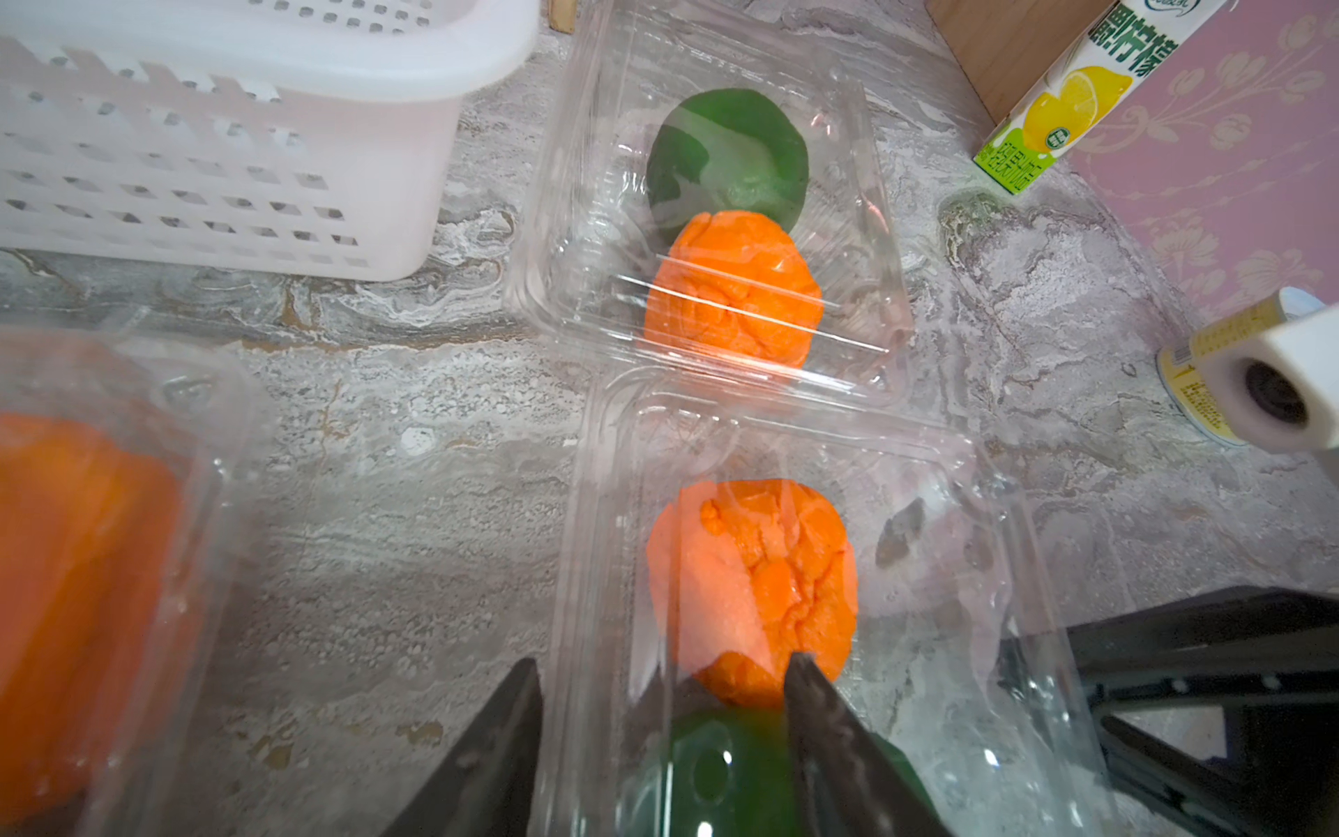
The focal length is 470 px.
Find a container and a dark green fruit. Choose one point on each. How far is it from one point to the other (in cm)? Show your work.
Container: pixel (216, 132), depth: about 10.2 cm
Dark green fruit: pixel (727, 158), depth: about 21.2 cm
Gap in the image plane: about 13.6 cm
Depth gap = 21.2 - 10.2 = 11.0 cm
Straight-line distance = sqrt(gap in the image plane^2 + depth gap^2) = sqrt(13.6^2 + 11.0^2) = 17.5 cm
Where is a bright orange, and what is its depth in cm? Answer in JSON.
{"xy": [750, 545], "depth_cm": 13.5}
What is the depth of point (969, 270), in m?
0.307
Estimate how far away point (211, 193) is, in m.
0.122
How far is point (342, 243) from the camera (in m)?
0.149
